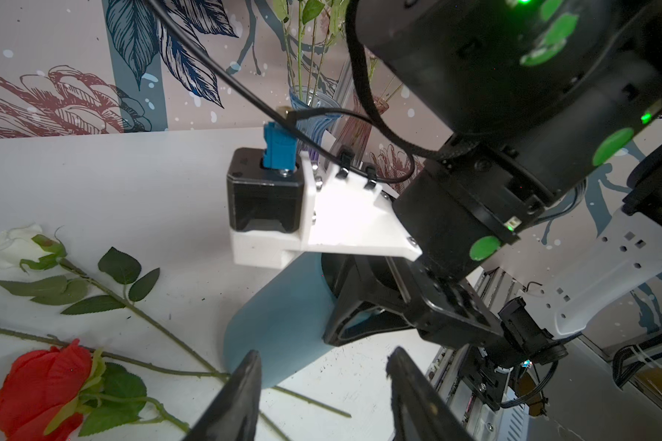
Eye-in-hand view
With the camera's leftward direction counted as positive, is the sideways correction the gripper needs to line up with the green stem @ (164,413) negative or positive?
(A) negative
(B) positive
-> B
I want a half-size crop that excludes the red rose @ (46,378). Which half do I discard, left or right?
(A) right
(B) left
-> B
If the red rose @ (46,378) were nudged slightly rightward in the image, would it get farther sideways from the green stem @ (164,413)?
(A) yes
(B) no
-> B
